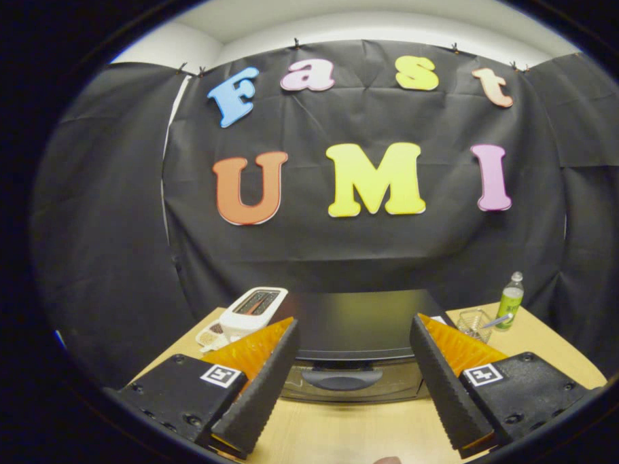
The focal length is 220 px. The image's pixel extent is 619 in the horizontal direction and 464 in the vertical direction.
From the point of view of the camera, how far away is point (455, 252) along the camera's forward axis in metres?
0.739

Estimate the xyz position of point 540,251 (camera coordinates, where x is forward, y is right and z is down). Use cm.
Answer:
(61.5, 113.2, 11.3)

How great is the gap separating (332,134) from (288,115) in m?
0.230

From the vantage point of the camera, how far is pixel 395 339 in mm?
300

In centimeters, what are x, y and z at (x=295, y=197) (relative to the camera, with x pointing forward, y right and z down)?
(84.7, -5.6, -15.4)

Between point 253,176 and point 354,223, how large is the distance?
473 mm

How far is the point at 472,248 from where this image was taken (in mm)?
720

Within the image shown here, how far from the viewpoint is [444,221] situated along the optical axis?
73.3cm

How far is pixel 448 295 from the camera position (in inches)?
30.01

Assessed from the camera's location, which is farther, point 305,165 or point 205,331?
point 305,165

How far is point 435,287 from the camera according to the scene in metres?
0.772

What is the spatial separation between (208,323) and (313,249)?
1.744 feet

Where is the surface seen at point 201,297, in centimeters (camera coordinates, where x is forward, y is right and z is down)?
(99.3, -58.4, 37.5)

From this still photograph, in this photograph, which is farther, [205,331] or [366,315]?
[205,331]

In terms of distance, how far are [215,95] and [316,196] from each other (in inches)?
35.44

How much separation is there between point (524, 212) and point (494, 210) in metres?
0.202

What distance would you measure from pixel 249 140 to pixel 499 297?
143.9cm

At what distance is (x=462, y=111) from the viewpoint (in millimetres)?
644

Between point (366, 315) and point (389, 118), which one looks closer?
point (366, 315)

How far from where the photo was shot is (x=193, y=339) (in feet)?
1.876

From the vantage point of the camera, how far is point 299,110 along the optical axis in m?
0.805
